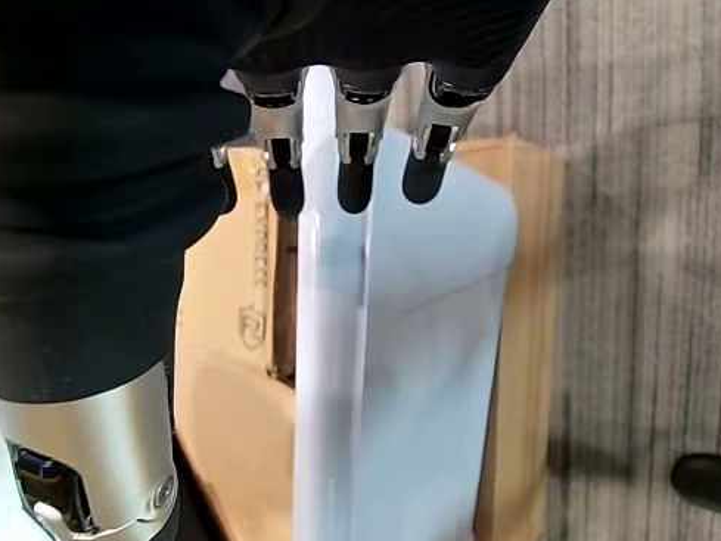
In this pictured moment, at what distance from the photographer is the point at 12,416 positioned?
0.07 metres

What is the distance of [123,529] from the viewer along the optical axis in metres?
0.08

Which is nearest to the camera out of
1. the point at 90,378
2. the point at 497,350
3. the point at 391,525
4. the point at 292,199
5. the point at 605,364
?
the point at 90,378

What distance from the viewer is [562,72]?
56.9 cm

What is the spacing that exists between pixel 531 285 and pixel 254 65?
46.8cm

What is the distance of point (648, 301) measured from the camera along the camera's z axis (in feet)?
1.76

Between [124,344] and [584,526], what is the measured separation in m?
0.68

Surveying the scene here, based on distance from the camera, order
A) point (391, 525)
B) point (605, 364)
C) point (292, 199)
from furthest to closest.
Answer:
point (605, 364), point (391, 525), point (292, 199)

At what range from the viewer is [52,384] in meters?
0.06

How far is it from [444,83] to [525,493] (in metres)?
0.55

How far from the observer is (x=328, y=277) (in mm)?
182

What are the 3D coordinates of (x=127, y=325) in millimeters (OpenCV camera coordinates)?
(-33, 8, 64)

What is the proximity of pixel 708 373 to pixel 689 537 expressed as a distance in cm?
19.2

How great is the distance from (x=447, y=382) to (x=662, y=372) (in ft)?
1.13

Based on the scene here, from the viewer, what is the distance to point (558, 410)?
590mm

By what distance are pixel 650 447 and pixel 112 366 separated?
63.1 centimetres

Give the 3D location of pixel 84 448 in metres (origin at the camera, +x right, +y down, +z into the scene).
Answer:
(-0.044, 0.028, 0.071)

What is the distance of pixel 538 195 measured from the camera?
504 mm

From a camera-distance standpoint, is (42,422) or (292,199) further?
(292,199)

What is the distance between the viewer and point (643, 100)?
532mm

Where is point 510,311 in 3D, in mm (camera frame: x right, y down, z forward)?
(148, 41, 466)

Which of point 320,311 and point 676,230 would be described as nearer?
point 320,311

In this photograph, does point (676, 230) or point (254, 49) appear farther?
point (676, 230)
